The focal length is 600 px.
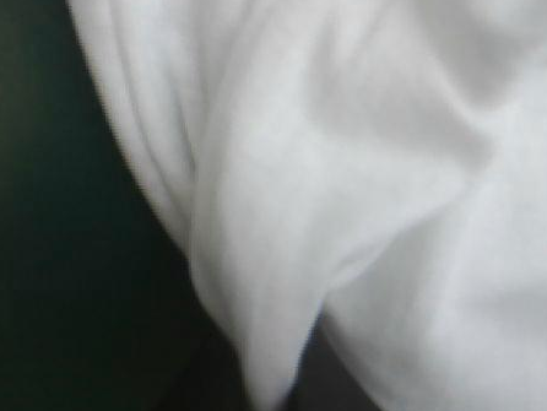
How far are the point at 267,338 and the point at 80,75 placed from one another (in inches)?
1.98

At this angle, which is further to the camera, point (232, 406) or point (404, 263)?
point (404, 263)

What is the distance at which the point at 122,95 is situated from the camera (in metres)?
0.092

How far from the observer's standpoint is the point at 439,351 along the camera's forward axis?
4.44 inches

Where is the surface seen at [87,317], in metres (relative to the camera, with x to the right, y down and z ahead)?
(-0.034, 0.020, 0.111)

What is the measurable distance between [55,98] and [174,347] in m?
0.051

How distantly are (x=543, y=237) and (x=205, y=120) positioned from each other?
6.5cm

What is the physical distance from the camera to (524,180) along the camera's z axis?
0.108 m

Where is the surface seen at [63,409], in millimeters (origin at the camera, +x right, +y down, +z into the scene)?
(-41, 39, 118)

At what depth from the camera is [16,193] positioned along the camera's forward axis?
100mm

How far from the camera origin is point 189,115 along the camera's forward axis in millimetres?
96

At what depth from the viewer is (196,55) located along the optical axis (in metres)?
0.093

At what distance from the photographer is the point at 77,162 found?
0.099 metres

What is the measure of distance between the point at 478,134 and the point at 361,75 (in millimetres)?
22

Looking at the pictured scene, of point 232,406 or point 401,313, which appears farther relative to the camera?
point 401,313

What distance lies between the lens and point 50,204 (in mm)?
101

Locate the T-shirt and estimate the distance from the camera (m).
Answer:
(428,172), 0.102 m
